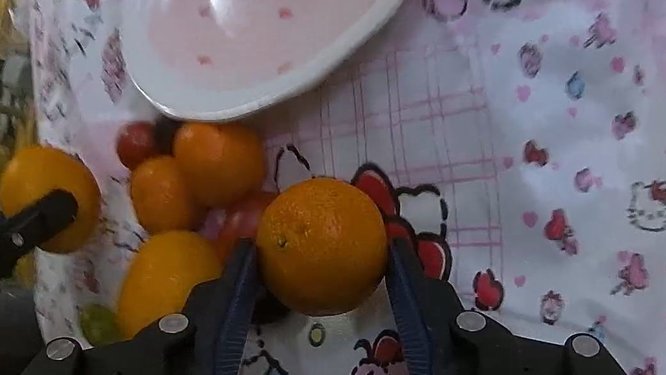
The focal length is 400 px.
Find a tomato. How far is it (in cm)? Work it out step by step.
Location: (243, 218)
Edges: (221, 263), (258, 191)
Size in the image = √((258 - 221)² + (263 - 191)²) = 81 px
True size ≈ 3.4 cm
Distance from the camera = focal length × true size / size in the image = 400 × 3.4 / 81 = 16.8 cm
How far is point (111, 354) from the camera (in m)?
0.07
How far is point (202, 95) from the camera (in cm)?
17.2
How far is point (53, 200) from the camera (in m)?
0.15
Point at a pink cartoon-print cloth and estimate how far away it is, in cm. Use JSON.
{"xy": [594, 117], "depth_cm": 10.7}
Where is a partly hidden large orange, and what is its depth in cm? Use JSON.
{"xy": [322, 241], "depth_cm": 10.9}
